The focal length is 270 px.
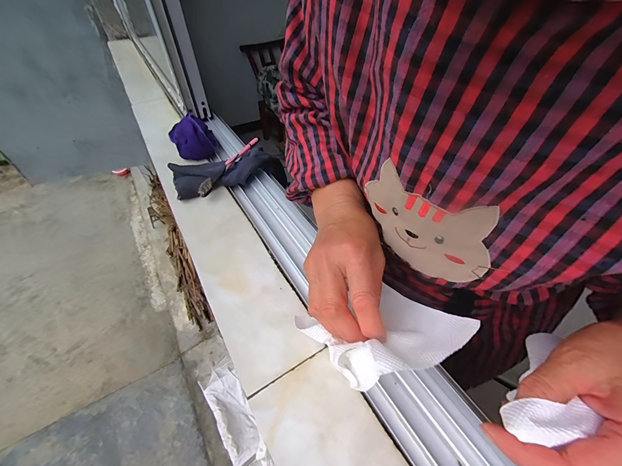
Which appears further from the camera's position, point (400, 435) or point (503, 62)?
point (400, 435)

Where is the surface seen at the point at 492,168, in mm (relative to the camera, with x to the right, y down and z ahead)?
(109, -39, 161)

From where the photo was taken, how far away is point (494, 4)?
12.1 cm

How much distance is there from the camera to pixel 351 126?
0.237m

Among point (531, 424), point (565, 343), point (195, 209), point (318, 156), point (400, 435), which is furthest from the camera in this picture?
point (195, 209)

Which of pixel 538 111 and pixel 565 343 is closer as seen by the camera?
pixel 538 111

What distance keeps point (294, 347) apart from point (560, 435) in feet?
0.661

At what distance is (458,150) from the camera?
0.165 metres

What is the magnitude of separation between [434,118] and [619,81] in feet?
0.255

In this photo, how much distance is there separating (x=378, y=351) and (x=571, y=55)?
20.2 centimetres

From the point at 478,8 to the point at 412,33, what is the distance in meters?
0.031

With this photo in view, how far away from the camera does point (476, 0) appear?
12.4 centimetres

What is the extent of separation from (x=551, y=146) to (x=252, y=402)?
0.291 metres

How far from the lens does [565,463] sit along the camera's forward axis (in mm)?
147

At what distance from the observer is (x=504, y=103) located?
0.144 meters

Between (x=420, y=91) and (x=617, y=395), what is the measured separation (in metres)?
0.209

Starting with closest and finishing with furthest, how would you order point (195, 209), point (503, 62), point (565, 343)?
point (503, 62) → point (565, 343) → point (195, 209)

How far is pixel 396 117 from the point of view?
0.176 metres

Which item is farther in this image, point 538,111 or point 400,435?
point 400,435

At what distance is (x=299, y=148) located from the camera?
34.0 centimetres

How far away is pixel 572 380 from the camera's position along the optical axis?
0.167 m

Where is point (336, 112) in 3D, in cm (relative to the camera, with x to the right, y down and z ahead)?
(2.4, -11.5, 25.7)

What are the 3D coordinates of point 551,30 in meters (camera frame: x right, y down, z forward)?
(0.105, -0.089, 0.118)
